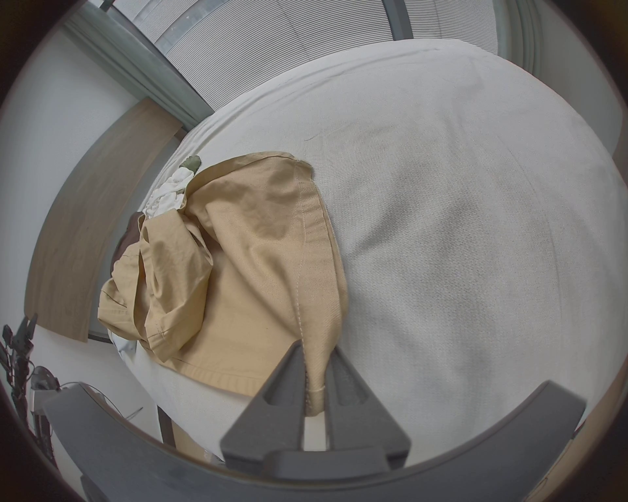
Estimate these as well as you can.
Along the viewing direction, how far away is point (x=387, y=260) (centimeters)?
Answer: Approximately 12.4 centimeters.
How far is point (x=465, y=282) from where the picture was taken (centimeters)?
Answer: It's about 9.3 centimeters away.
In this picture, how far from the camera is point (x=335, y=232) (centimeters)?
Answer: It's 15.3 centimeters away.
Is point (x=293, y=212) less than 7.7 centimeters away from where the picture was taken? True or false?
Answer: false
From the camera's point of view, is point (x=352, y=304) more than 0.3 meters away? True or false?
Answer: false
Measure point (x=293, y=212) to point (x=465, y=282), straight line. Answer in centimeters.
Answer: approx 14.7 centimeters
